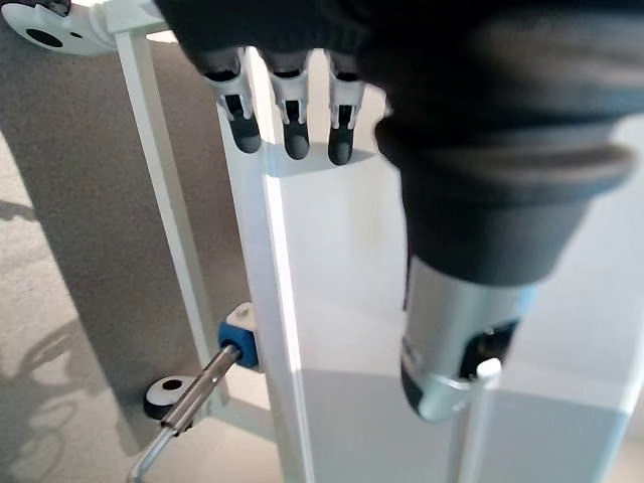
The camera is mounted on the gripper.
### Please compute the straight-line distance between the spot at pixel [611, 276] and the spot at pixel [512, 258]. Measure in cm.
14.4 cm.

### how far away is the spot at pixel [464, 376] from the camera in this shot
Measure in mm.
79 mm.

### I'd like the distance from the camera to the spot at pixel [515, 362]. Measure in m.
0.190 m.

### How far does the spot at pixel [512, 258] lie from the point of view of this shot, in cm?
6.0 cm.

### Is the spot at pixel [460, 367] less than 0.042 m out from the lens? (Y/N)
N.

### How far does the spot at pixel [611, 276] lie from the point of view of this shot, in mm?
157 mm.

